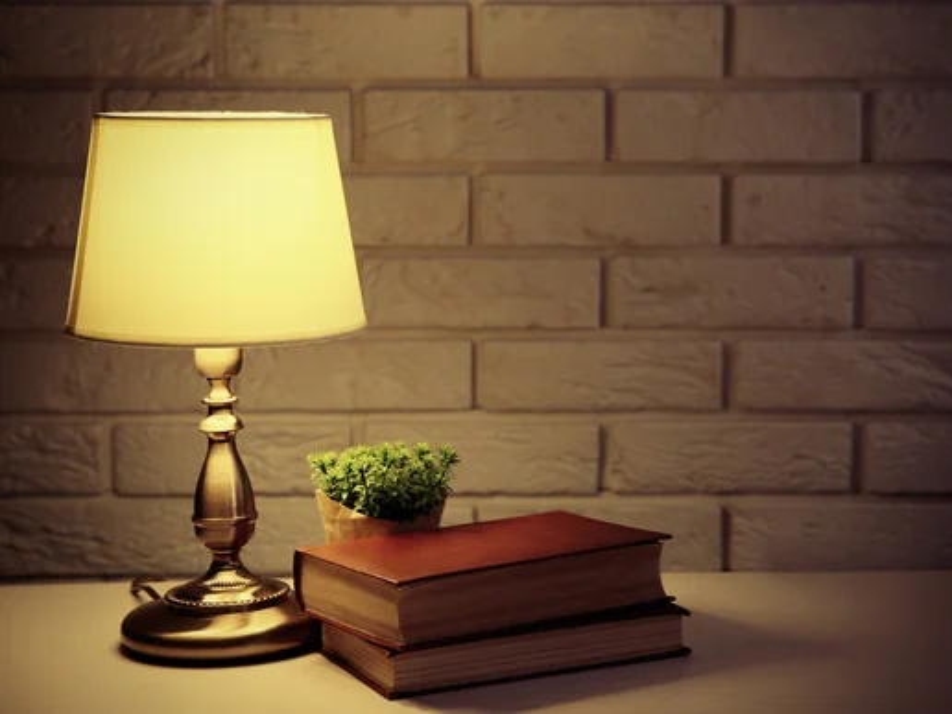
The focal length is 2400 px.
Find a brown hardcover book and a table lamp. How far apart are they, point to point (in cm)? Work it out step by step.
Brown hardcover book: pixel (478, 578), depth: about 168.1 cm
Table lamp: pixel (214, 294), depth: about 169.3 cm
Gap in the image plane: about 27.3 cm
Depth gap = 169.3 - 168.1 = 1.2 cm
Total distance = sqrt(gap in the image plane^2 + depth gap^2) = sqrt(27.3^2 + 1.2^2) = 27.3 cm
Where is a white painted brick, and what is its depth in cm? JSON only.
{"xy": [855, 209], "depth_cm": 201.5}
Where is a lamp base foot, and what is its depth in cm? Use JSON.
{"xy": [216, 633], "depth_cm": 173.4}
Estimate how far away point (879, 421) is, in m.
2.039
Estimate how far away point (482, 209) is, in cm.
200.1
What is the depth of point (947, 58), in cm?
200.4
